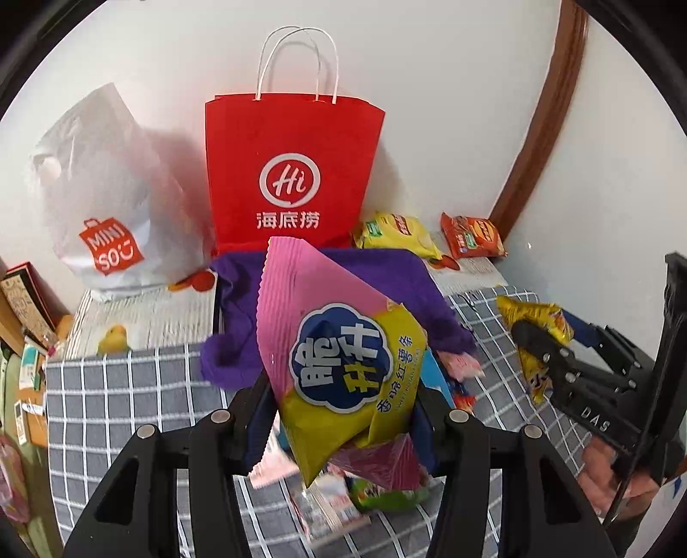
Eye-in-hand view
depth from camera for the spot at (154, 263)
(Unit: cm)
approximately 31.2cm
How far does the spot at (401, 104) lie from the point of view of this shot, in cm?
approximately 36.6cm
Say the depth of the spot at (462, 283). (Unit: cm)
approximately 49.1cm
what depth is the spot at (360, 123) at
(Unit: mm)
approximately 283mm
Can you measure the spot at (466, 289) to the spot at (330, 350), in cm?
approximately 47.0cm
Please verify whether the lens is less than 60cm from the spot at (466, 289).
yes
